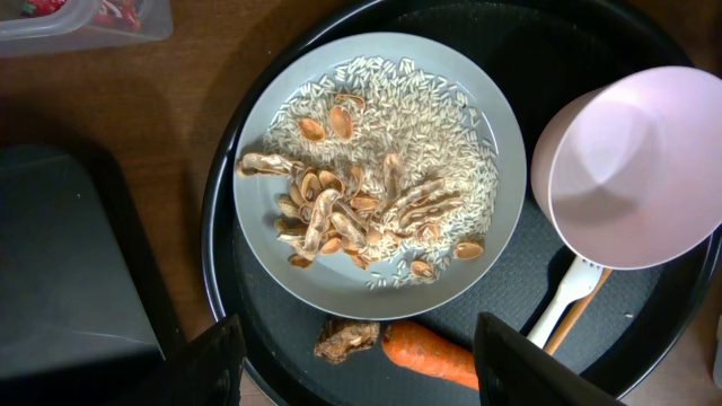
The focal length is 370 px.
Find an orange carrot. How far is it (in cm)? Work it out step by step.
Pixel: (420, 351)
Edge pixels: (426, 375), (440, 337)
Apparent size = sqrt((440 - 426)^2 + (375 - 337)^2) = 40 px
True size: about 2.8 cm
Depth = focal length * true size / apparent size = 370 * 2.8 / 40 = 25.9 cm
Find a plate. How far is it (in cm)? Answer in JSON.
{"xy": [329, 285], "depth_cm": 26.4}
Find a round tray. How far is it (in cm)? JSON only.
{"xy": [555, 46], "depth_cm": 23.5}
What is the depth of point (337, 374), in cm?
29.5
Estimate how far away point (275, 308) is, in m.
0.274
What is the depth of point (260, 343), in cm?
27.8
